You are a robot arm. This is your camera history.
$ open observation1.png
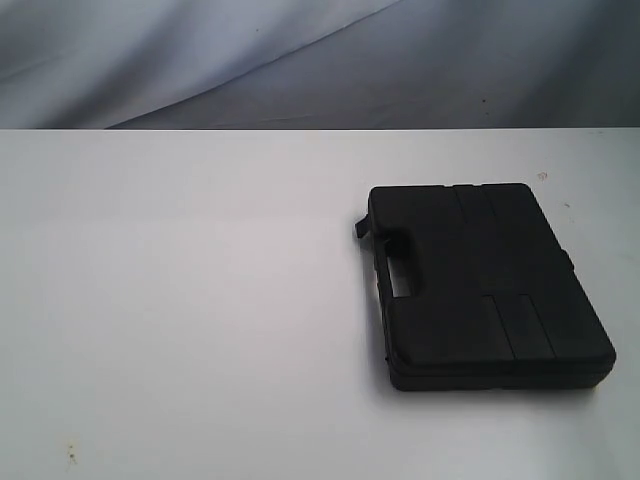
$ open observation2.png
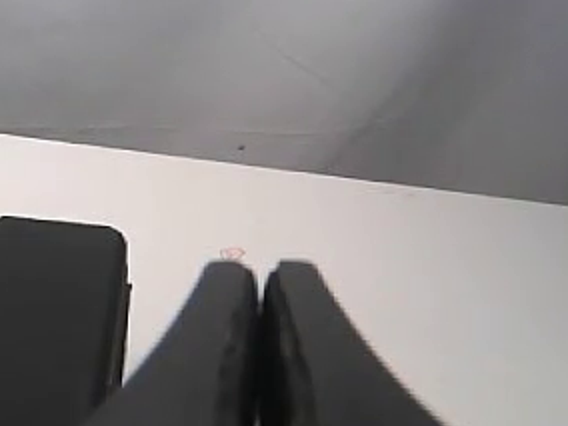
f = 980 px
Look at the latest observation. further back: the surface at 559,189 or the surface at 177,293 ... the surface at 559,189
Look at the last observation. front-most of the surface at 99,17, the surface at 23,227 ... the surface at 23,227
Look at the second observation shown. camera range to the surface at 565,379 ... 55 centimeters
